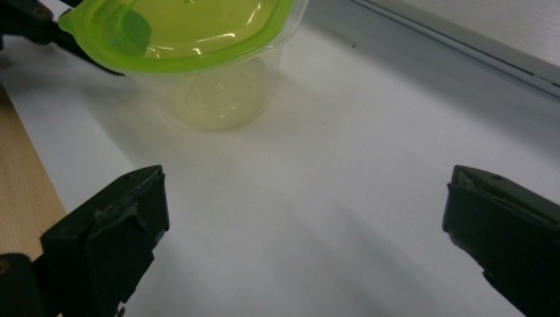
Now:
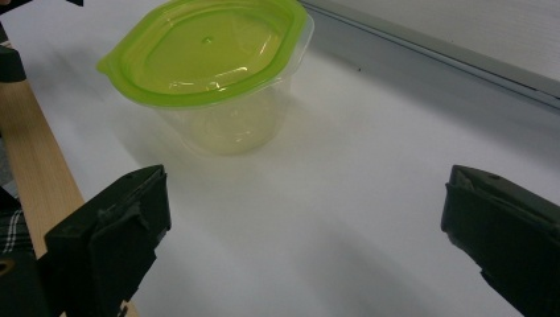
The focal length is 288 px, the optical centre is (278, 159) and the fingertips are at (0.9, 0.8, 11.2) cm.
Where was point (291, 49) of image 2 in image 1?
[285, 15]
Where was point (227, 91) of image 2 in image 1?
[212, 58]
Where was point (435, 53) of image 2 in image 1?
[432, 31]
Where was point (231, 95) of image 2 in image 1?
[216, 63]
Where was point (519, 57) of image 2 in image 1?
[519, 39]
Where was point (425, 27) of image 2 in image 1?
[424, 3]
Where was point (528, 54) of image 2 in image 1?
[528, 37]
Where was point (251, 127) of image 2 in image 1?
[237, 102]
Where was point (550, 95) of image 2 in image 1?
[547, 81]
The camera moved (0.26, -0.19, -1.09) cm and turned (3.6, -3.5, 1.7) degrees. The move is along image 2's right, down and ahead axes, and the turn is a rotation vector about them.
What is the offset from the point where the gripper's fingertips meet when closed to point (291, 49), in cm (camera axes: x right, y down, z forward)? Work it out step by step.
Same point in image 1: (285, 15)
Lens distortion: small
With the camera's turn undone = (285, 15) rotated by (-3.6, 3.5, -1.7) degrees = (298, 36)
Shift in y = 36 - 49 = -13 px
Pixels from centre = 36 - 159 = -123 px
Depth = (focal length * move down - pixels from centre * move ahead) / shift = (288 * (-0.19) - (-123) * (-1.09)) / (-13) = (-54.72 - 134.07) / (-13) = -188.79 / (-13) = 14.5 cm
Right of the camera = (x - centre x) * depth / focal length = (291 - 278) * 14.5 / 288 = 0.7 cm
Down from the camera = (y - centre y) * depth / focal length = (49 - 159) * 14.5 / 288 = -5.5 cm
From the fingertips = (right, down, depth) - fingertips = (0.7, -5.5, 14.5) - (0.9, 0.8, 11.2) = (-0.2, -6.3, 3.3) cm
Is that point where the fingertips would close? no
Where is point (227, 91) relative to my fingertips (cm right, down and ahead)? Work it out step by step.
Same point in image 1: (212, 58)
Lens distortion: small, but the point shifts too little to triangulate reliably
Depth: about 12.6 cm
Right of the camera = (x - centre x) * depth / focal length = (227 - 278) * 12.6 / 288 = -2.2 cm
Down from the camera = (y - centre y) * depth / focal length = (91 - 159) * 12.6 / 288 = -3.0 cm
From the fingertips = (right, down, depth) - fingertips = (-2.2, -3.0, 12.6) - (0.9, 0.8, 11.2) = (-3.1, -3.8, 1.4) cm
Is that point where the fingertips would close? no
